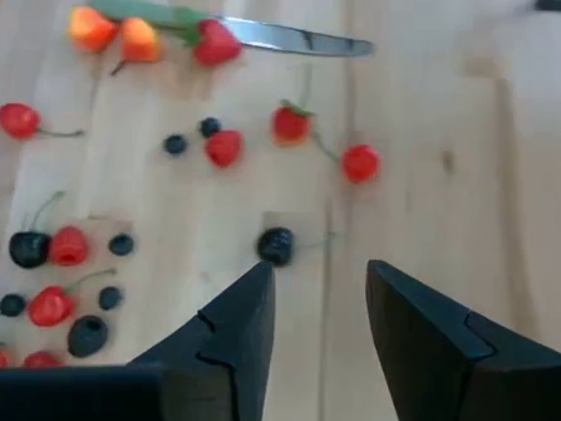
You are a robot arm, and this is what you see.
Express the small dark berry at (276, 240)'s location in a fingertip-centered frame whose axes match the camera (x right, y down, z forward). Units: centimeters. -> (-1.9, -0.3, 14.9)
